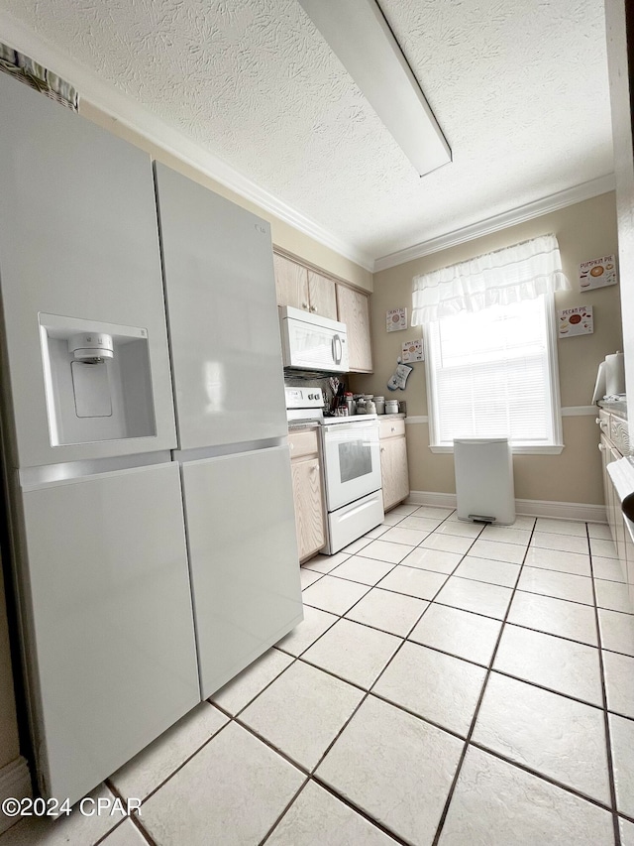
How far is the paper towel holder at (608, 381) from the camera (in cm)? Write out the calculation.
Opposite edges: (622, 352), (593, 404)
Physical size ≈ 36.4 cm
Apparent size = √((622 − 593)² + (404 − 352)²) = 60 px
Focal length ≈ 350 px
Distance = focal length × physical size / apparent size = 350 × 36.4 / 60 = 212.3 cm
